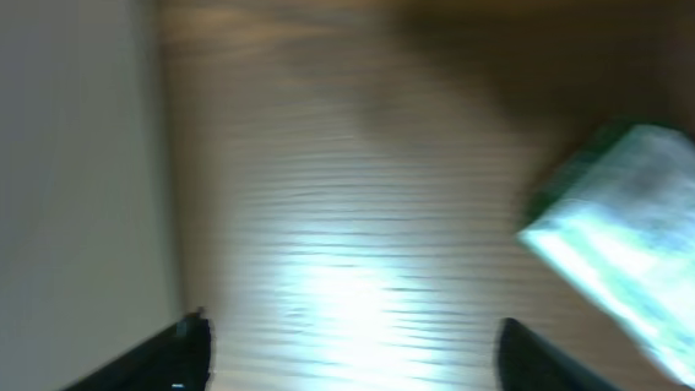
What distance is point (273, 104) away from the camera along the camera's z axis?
16.7 centimetres

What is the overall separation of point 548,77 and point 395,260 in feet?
0.308

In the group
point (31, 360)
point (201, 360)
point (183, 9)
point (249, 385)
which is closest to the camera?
point (201, 360)

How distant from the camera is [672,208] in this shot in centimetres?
12.6

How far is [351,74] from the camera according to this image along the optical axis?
0.522ft

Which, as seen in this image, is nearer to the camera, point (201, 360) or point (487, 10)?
point (201, 360)

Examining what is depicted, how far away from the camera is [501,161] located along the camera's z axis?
15.7 cm

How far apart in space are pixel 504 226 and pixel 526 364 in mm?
93

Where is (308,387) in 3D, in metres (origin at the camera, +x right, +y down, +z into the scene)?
(-0.020, 0.097, 0.199)

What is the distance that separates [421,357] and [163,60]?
17.6 cm

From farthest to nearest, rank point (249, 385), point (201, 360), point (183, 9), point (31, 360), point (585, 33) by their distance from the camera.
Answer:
point (249, 385)
point (183, 9)
point (585, 33)
point (31, 360)
point (201, 360)

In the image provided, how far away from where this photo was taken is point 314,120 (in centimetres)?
16.6

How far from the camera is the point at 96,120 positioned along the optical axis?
0.139 metres

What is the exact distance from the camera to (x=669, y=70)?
0.458 feet

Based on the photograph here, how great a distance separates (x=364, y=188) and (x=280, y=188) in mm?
38

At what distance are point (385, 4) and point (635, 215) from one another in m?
0.114

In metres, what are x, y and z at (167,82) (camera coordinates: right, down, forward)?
(-0.078, -0.049, 0.173)

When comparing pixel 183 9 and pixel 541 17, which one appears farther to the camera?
pixel 183 9

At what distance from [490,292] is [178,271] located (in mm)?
147

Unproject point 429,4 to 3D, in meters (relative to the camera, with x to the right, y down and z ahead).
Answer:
(0.031, -0.071, 0.148)

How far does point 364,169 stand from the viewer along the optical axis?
6.58 inches

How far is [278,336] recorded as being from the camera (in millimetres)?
194
